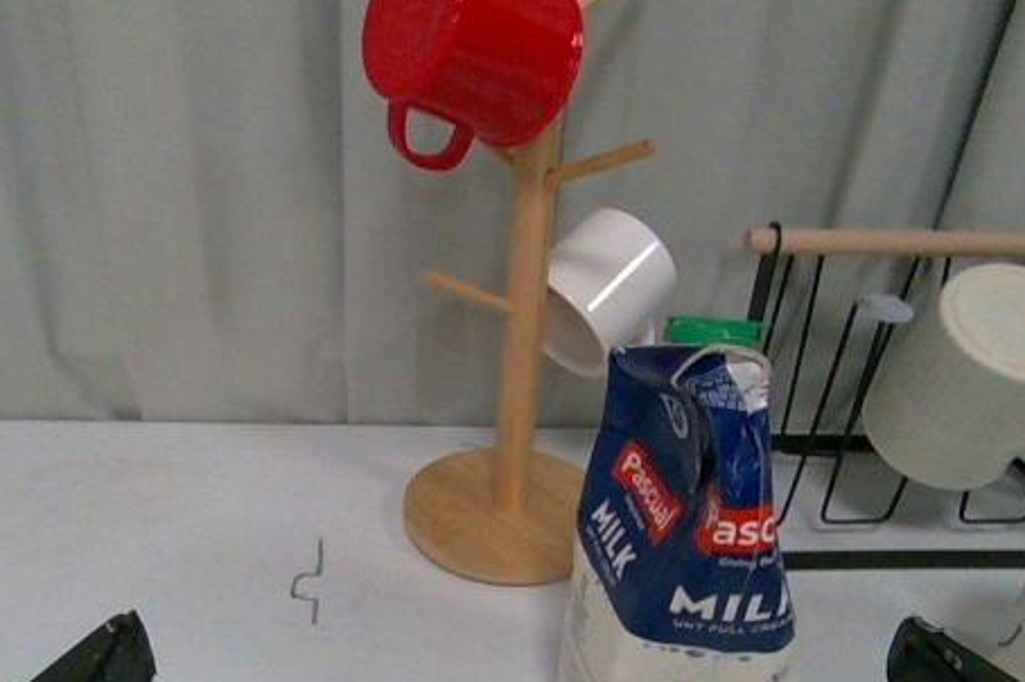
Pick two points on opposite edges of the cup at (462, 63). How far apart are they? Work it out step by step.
Physical size ≈ 9.0 cm
Endpoints: (364, 27), (566, 101)
Size in pixels = √((566 - 364)² + (101 - 27)²) = 215 px
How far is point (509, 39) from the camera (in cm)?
34.9
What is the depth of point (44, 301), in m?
0.564
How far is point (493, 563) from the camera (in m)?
0.492
